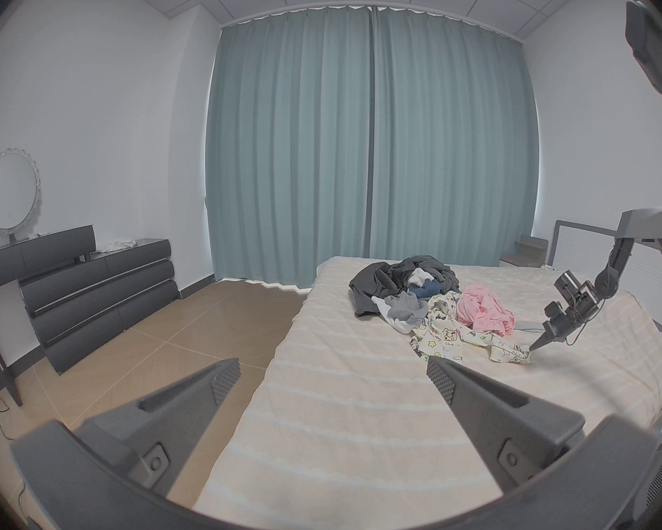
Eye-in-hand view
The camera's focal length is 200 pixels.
the surface at [505, 146] depth value ... 1.3m
the surface at [466, 306] distance from lens ... 0.6m
the surface at [253, 421] z-depth ... 0.3m
more remote of the surface at [297, 306] and the surface at [273, 402] ... the surface at [297, 306]
